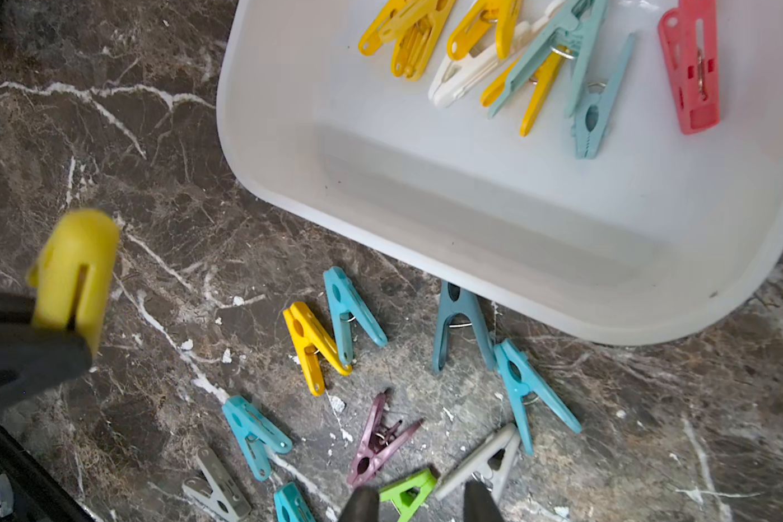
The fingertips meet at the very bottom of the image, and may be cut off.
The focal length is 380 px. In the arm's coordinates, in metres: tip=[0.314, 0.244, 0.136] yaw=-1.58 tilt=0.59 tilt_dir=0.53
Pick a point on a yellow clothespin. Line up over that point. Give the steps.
Yellow clothespin: pixel (74, 270)
Going straight down, the gripper lands at: (491, 393)
Error right in the picture ≈ -0.090 m
Error up in the picture ≈ 0.055 m
Picture right, in the arm's axes = (cos(yaw), sin(yaw)) = (cos(-1.58), sin(-1.58)) = (-0.009, -1.000)
Picture up, in the arm's axes = (-sin(yaw), cos(yaw)) = (1.000, -0.009)
Move = error right · picture right + error up · picture up = -0.090 · (-0.009, -1.000) + 0.055 · (1.000, -0.009) = (0.056, 0.090) m
Goal = tip + move = (0.314, 0.244) + (0.056, 0.090) = (0.370, 0.334) m
Distance to move = √(0.056² + 0.090²) = 0.106 m
Lined up before moving (within 0.02 m)? 0.106 ≥ 0.02, so no
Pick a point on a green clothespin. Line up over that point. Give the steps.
Green clothespin: pixel (405, 497)
Going straight down, the gripper lands at: (491, 393)
Error right in the picture ≈ -0.049 m
Error up in the picture ≈ -0.060 m
Picture right, in the arm's axes = (cos(yaw), sin(yaw)) = (cos(-1.58), sin(-1.58)) = (-0.009, -1.000)
Picture up, in the arm's axes = (-sin(yaw), cos(yaw)) = (1.000, -0.009)
Move = error right · picture right + error up · picture up = -0.049 · (-0.009, -1.000) + (-0.060) · (1.000, -0.009) = (-0.060, 0.050) m
Goal = tip + move = (0.314, 0.244) + (-0.060, 0.050) = (0.254, 0.294) m
Distance to move = √((-0.060)² + 0.050²) = 0.078 m
Lined up before moving (within 0.02 m)? 0.078 ≥ 0.02, so no
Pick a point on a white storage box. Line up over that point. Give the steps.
White storage box: pixel (464, 200)
Going straight down, the gripper lands at: (491, 393)
Error right in the picture ≈ -0.014 m
Error up in the picture ≈ 0.101 m
Picture right, in the arm's axes = (cos(yaw), sin(yaw)) = (cos(-1.58), sin(-1.58)) = (-0.009, -1.000)
Picture up, in the arm's axes = (-sin(yaw), cos(yaw)) = (1.000, -0.009)
Move = error right · picture right + error up · picture up = -0.014 · (-0.009, -1.000) + 0.101 · (1.000, -0.009) = (0.101, 0.013) m
Goal = tip + move = (0.314, 0.244) + (0.101, 0.013) = (0.415, 0.257) m
Distance to move = √(0.101² + 0.013²) = 0.102 m
Lined up before moving (within 0.02 m)? 0.102 ≥ 0.02, so no
